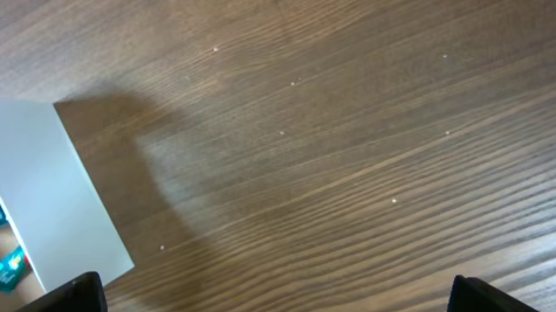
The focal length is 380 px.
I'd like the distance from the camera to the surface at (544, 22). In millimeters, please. 298 millimeters.
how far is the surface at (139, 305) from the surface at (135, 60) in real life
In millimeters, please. 241 millimeters.
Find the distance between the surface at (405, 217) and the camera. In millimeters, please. 327 millimeters.
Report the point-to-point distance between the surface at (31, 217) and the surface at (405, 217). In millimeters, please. 303 millimeters.
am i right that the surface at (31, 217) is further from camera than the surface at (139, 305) No.
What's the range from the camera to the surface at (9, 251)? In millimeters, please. 400 millimeters.
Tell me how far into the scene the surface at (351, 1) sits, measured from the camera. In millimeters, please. 325 millimeters.
